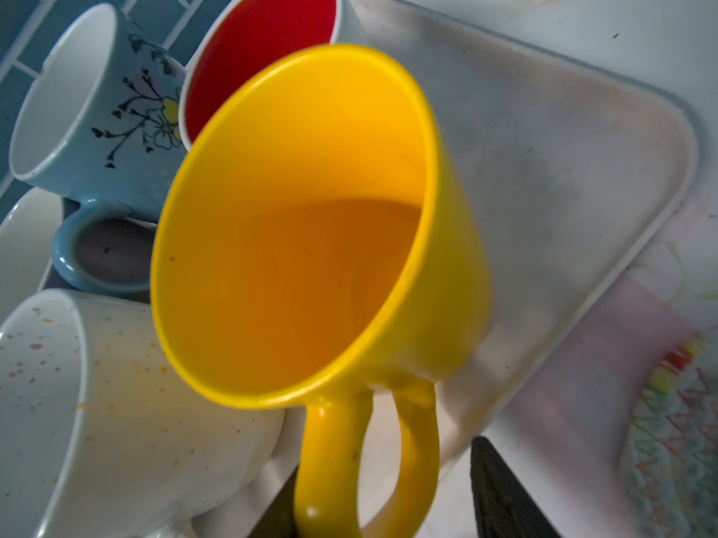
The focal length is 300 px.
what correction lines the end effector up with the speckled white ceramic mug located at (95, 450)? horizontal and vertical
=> 8.6 centimeters left and 0.7 centimeters up
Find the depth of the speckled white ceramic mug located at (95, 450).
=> roughly 8.8 centimeters
